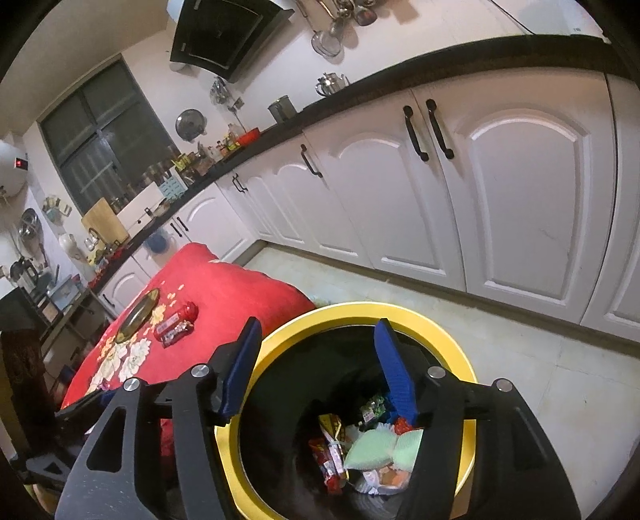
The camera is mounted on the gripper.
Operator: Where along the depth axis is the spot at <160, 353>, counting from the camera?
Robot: About 32.2 cm
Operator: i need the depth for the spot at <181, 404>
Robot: About 5.9 cm
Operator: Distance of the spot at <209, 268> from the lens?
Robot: About 46.3 cm
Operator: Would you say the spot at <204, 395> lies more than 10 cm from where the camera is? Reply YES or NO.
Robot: NO
